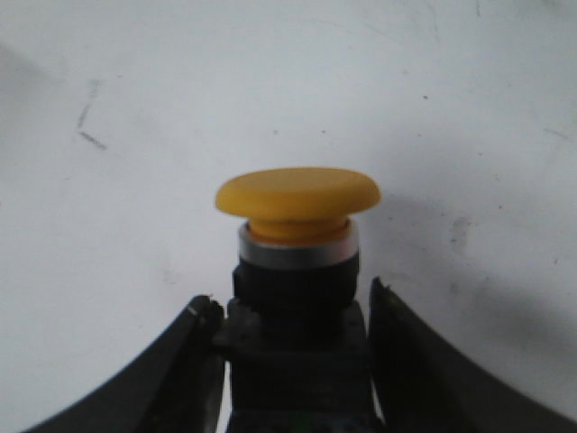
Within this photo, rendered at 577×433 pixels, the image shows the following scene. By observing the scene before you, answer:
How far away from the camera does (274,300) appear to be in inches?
3.89

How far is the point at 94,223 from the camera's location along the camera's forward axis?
0.720 feet

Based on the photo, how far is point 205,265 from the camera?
8.17 inches

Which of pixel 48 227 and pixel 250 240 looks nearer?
pixel 250 240

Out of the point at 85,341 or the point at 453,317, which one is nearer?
the point at 453,317

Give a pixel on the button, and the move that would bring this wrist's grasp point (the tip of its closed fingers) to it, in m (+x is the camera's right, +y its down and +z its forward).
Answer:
(297, 203), offset (0.000, -0.032, -0.023)

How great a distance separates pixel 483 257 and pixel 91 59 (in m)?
0.199

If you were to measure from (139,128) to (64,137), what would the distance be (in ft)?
0.133

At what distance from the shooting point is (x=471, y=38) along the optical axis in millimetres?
178

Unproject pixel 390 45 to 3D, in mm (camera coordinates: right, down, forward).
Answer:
(44, -67, 185)

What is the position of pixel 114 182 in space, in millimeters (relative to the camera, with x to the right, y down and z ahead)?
(-83, -11, 216)

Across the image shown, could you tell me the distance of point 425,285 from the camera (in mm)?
186

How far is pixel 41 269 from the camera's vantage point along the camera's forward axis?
0.746 feet

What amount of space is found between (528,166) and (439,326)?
7.3 centimetres

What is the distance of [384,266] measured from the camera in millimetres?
190

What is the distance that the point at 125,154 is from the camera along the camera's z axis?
214mm

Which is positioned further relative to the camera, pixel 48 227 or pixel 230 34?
pixel 48 227

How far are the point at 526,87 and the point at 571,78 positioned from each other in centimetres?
1.6
